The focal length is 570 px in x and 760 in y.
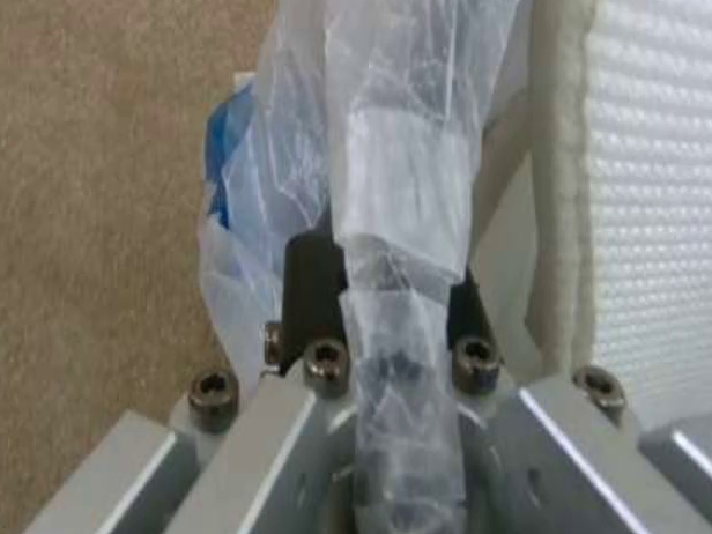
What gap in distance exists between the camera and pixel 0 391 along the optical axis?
33.1 cm

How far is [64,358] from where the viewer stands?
0.345m

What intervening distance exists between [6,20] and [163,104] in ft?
0.400

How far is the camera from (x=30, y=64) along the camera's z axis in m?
0.379

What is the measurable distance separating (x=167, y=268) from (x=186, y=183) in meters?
0.049

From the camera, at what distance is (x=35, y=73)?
37.8 centimetres

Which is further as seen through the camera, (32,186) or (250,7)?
(250,7)

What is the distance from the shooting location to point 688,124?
14.0 cm

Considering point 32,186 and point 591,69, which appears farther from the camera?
point 32,186

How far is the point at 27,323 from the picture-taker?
1.127 feet

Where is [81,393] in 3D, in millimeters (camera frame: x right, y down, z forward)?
(-172, 60, 344)

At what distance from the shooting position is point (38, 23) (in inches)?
15.23

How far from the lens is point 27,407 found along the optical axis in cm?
33.4

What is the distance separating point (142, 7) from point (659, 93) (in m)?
0.382

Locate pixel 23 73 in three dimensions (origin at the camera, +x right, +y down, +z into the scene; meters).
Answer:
(-0.236, -0.103, 0.376)

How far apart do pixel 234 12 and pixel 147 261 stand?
16.6 cm

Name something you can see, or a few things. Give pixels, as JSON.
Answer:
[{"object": "crinkly bag", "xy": [401, 188]}]
